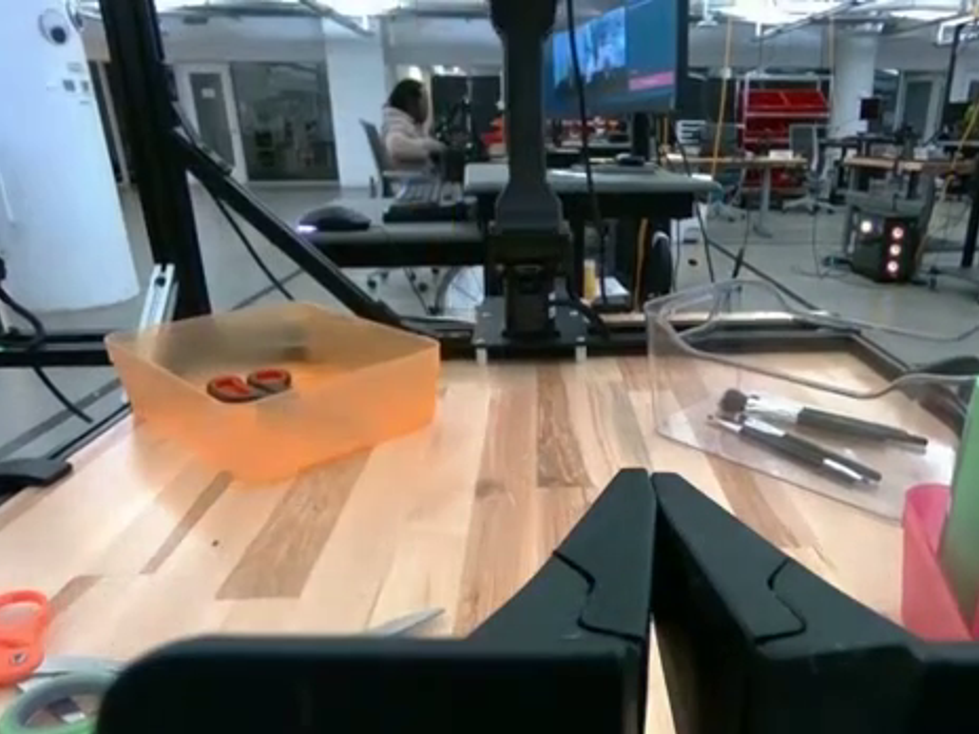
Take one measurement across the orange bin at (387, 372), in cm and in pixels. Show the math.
Real span ≈ 26.7 cm
Opposite edges: (138, 415), (437, 363)
Apparent span = sqrt((437 - 138)^2 + (415 - 363)^2) = 303 px
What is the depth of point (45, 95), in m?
3.029
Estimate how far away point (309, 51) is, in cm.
399.2
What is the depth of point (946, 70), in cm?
436.5
